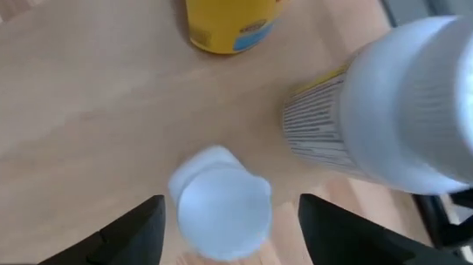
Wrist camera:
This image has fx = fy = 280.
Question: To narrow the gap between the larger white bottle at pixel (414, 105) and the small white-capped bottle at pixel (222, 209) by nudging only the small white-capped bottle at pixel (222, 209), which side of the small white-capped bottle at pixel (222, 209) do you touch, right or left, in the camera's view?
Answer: left

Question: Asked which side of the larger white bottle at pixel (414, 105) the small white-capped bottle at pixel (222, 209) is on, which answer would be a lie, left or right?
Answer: right

